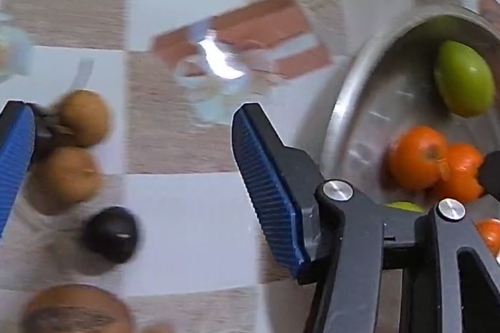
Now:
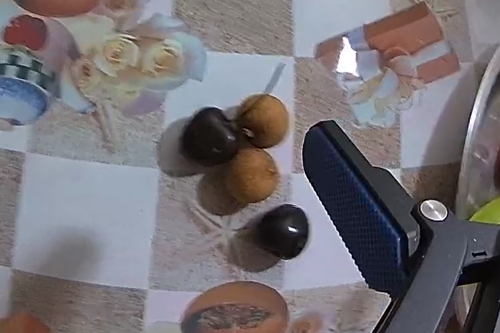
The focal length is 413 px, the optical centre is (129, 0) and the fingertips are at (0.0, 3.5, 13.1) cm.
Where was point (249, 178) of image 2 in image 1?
[65, 178]
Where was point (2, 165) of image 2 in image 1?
out of view
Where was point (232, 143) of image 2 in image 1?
[46, 140]
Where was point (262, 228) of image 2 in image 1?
[89, 231]
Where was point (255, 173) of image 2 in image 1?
[71, 173]
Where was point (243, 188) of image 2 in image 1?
[63, 188]
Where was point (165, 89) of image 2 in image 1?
out of view
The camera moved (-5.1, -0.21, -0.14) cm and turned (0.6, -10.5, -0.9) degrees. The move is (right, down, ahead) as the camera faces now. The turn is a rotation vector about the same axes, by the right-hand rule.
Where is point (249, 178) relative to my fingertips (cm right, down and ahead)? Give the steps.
In image 1: (65, 178)
Lens distortion: too large to triangulate
Depth ≈ 16.1 cm
Right of the camera ≈ 5.2 cm
Down from the camera ≈ 7.7 cm
Offset = (right, down, depth) - fingertips = (5.2, 7.7, 16.1) - (0.0, 3.5, 13.1) = (5.2, 4.2, 3.0) cm
Between the fingers? no
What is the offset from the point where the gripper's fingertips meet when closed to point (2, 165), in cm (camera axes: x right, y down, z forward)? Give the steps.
In image 1: out of view, so can't triangulate
Depth ≈ 18.9 cm
Right of the camera ≈ -6.4 cm
Down from the camera ≈ 8.3 cm
Offset = (right, down, depth) - fingertips = (-6.4, 8.3, 18.9) - (0.0, 3.5, 13.1) = (-6.4, 4.8, 5.8) cm
Between the fingers? no
